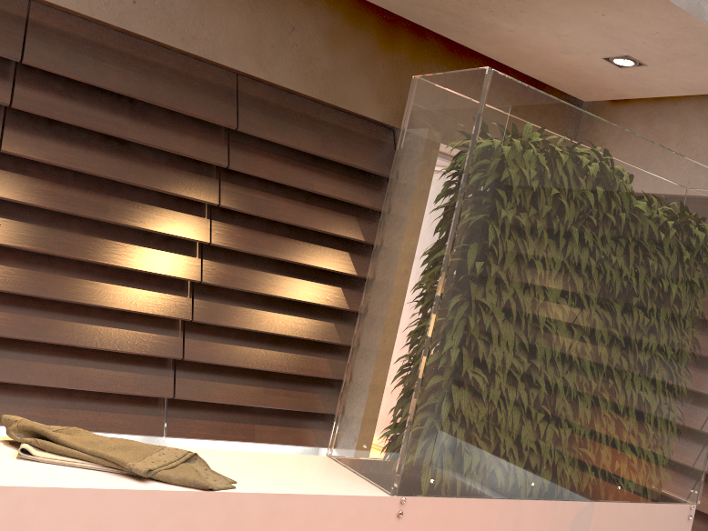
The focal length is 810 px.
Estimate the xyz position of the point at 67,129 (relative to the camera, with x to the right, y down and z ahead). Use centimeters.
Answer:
(-125, -60, 360)

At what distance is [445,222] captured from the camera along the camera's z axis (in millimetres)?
2212

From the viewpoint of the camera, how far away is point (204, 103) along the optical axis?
3.85 m

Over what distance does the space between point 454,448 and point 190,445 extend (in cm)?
223

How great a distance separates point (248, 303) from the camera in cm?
413

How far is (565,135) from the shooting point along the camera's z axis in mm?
2375

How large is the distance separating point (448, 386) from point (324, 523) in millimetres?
494

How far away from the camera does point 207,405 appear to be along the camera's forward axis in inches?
161

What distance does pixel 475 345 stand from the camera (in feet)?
7.50

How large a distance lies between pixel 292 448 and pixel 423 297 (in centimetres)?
251

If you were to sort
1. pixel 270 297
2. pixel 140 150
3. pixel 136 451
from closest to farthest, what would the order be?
pixel 136 451 → pixel 140 150 → pixel 270 297

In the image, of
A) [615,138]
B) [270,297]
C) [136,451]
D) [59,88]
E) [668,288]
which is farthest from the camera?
[270,297]

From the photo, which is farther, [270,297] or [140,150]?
[270,297]

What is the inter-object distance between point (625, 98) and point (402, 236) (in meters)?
2.83

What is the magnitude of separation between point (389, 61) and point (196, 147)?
123cm

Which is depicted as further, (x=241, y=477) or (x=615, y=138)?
(x=615, y=138)

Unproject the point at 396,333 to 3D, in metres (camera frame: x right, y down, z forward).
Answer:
(0.12, 0.19, 2.30)

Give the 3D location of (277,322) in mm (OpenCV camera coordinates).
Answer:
(-394, 292, 4190)

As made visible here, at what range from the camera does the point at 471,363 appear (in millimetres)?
2285

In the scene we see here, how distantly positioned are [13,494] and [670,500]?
221 centimetres

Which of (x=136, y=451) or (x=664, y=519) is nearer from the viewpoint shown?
(x=136, y=451)

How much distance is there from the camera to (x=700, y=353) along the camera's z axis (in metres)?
2.86

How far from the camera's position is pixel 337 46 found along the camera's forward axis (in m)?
4.23
